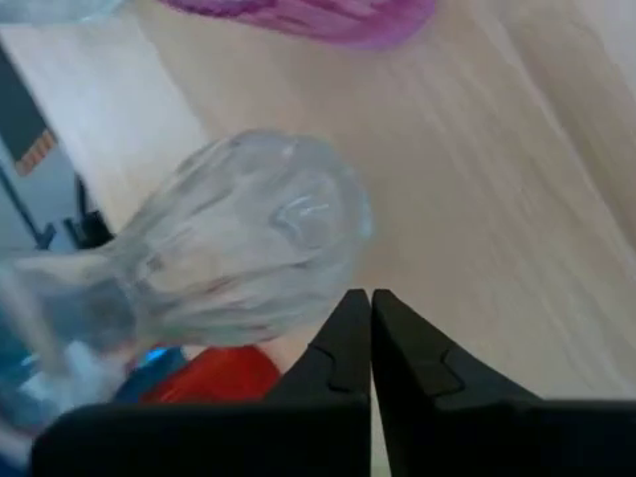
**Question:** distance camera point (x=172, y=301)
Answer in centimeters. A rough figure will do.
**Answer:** Looks like 17 cm.

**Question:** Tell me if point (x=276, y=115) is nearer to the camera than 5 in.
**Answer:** Nope

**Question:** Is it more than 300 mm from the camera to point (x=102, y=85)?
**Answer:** Nope

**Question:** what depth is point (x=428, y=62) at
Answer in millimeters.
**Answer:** Somewhere near 131 mm.

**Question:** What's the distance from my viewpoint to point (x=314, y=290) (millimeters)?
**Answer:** Roughly 165 mm from the viewpoint.

